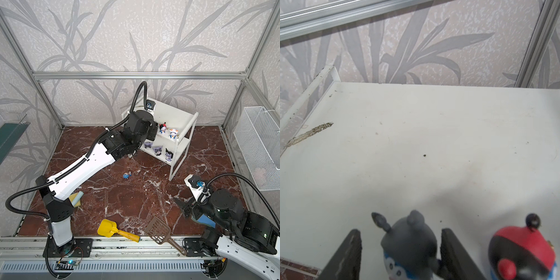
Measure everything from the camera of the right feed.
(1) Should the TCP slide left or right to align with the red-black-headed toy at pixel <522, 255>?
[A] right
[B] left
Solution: A
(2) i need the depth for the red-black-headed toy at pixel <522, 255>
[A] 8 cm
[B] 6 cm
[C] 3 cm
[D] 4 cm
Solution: A
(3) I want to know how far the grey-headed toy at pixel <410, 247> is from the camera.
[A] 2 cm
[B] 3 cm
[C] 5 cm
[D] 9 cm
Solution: D
